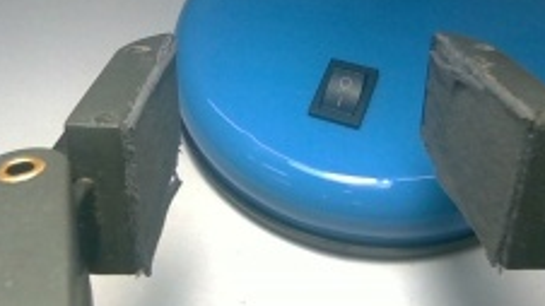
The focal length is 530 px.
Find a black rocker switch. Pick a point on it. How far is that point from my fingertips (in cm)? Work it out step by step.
Where the fingertips would meet: pixel (305, 109), depth ≈ 11.2 cm
Black rocker switch: pixel (343, 90), depth ≈ 15.3 cm
Forward = object depth - fingertip depth = 15.3 - 11.2 = 4.1 cm
Right of the fingertips ≈ 1.4 cm
Down from the fingertips ≈ -0.3 cm
Total distance = sqrt(forward^2 + right^2 + down^2) = sqrt(4.1^2 + 1.4^2 + (-0.3)^2) = 4.3 cm
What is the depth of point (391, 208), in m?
0.140
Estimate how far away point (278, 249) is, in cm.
15.4
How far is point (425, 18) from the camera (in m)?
0.168
